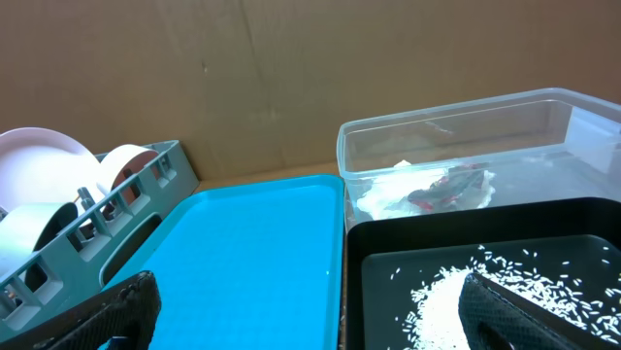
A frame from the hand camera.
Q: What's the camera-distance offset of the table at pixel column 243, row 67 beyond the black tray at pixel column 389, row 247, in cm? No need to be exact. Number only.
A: 21
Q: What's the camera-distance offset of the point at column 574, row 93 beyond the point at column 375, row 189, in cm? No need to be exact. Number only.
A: 6
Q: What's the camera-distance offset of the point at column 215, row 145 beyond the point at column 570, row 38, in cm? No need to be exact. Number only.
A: 16
